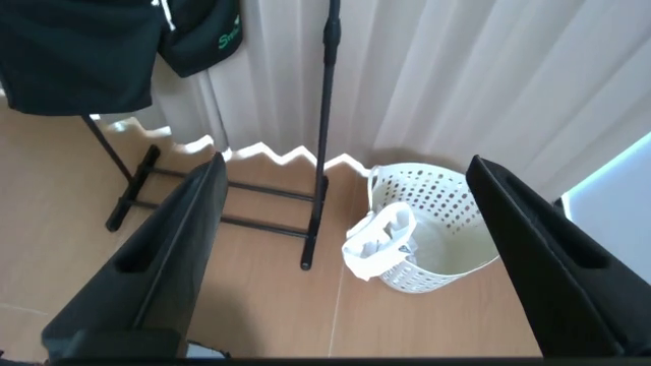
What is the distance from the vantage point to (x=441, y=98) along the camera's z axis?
42.24 inches

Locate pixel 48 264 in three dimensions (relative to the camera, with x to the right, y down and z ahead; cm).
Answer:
(-94.2, 27.7, 110.2)

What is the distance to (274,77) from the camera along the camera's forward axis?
3.489 feet

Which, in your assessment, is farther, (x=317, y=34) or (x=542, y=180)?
(x=542, y=180)

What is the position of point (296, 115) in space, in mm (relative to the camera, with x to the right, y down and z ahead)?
(-98, -256, 1217)

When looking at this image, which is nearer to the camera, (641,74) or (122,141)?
(641,74)

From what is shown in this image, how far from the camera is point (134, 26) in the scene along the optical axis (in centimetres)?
68.2

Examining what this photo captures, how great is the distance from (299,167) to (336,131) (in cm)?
21.6

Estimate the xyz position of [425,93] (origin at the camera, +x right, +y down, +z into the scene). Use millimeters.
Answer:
(336, -298, 1063)

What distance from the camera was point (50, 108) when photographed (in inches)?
27.23

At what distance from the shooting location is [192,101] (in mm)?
1173

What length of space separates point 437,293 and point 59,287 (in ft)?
4.23

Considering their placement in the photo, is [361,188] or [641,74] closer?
[641,74]

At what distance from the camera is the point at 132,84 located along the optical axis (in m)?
0.74

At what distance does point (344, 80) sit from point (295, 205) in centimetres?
50.2

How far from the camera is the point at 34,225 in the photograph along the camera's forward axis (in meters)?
1.16

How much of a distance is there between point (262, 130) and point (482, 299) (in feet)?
3.42

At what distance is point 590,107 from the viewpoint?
3.262 ft

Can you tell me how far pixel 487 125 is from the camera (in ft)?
3.70

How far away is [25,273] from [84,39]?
913 mm

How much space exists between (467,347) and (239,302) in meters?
0.78
